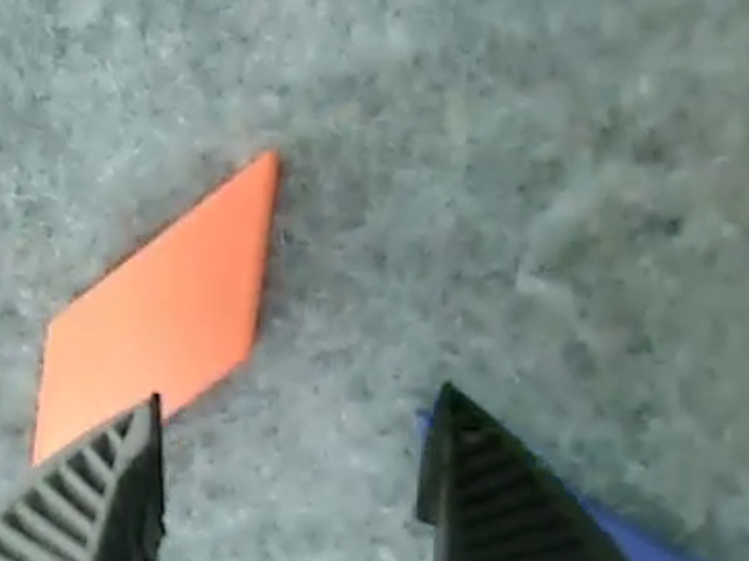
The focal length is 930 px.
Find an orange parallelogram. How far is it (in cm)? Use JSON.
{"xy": [166, 326], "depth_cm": 16.0}
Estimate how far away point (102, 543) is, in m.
0.097
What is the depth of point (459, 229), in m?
0.161
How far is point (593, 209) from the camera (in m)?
0.159
